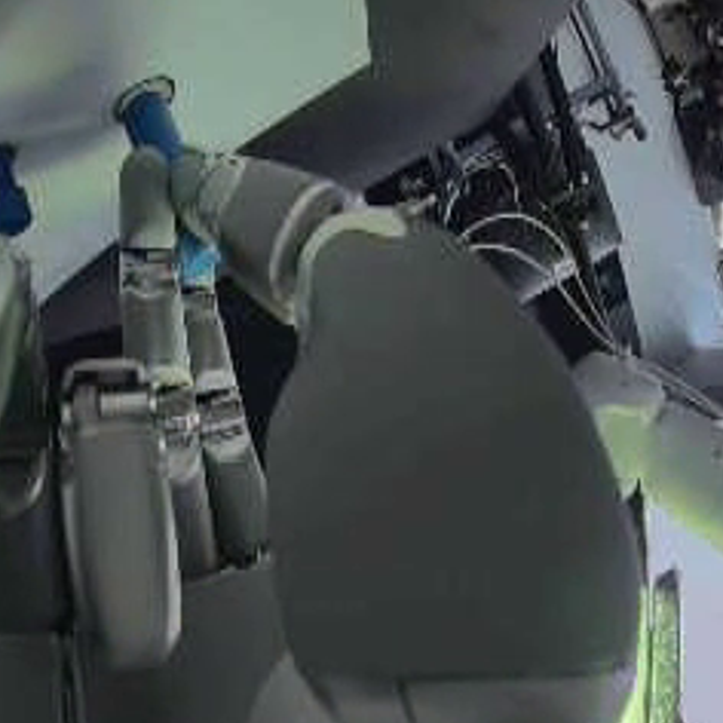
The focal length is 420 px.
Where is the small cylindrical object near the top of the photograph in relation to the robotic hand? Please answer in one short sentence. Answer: It is between the tips of the robotic thumb and a finger.
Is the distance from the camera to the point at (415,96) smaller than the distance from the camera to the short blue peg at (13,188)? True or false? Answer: false
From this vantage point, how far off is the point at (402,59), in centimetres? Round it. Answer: Approximately 22 cm.
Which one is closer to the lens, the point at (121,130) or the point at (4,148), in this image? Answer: The point at (4,148) is closer.
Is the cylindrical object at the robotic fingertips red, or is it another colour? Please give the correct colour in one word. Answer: Blue
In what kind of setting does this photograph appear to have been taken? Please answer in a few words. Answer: An indoor robotics workspace
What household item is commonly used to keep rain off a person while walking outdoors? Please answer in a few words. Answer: An umbrella
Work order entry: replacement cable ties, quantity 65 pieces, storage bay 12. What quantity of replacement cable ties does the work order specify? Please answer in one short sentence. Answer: The work order specifies 65 pieces.
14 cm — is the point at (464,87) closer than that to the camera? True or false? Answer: false
